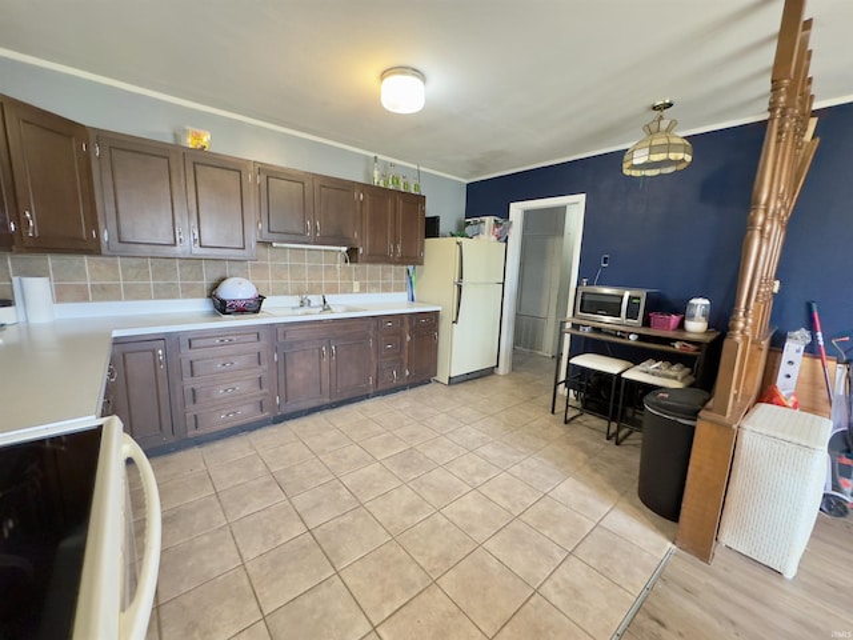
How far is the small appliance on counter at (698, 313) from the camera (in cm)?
258.2
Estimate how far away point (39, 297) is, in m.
2.12
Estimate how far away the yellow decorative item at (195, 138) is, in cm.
248.6
